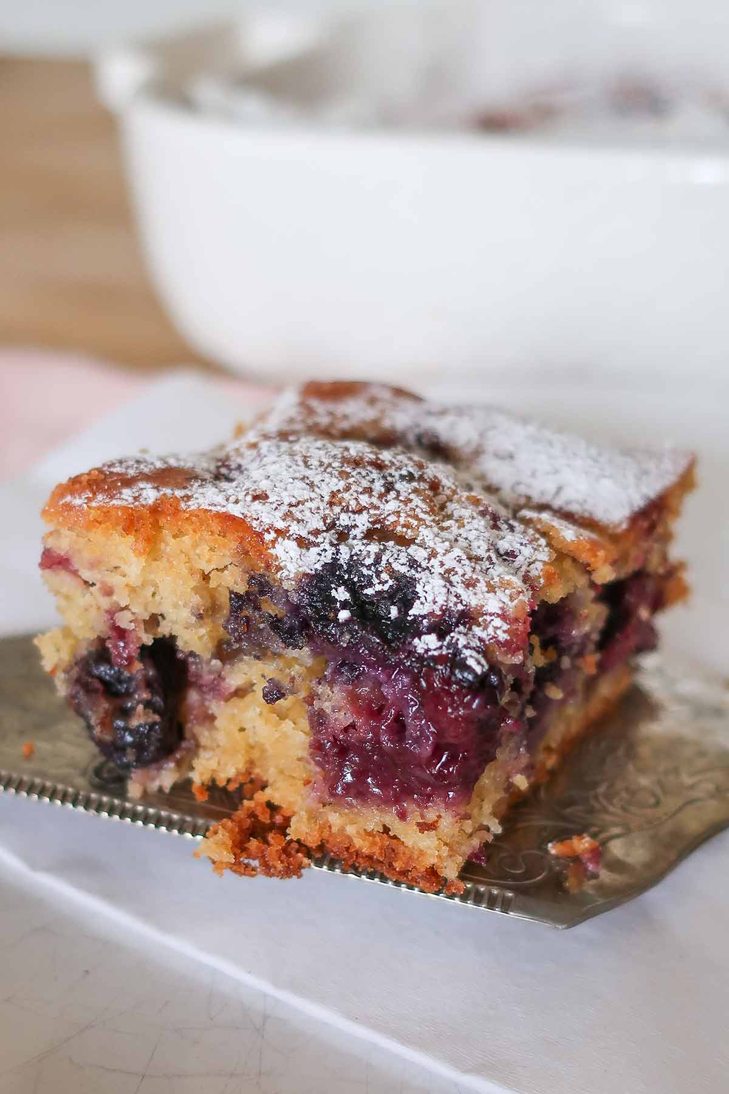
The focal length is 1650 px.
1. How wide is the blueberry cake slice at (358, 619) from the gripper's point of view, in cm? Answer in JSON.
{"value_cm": 6.6}
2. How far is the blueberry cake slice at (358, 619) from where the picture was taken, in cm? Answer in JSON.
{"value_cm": 21.0}
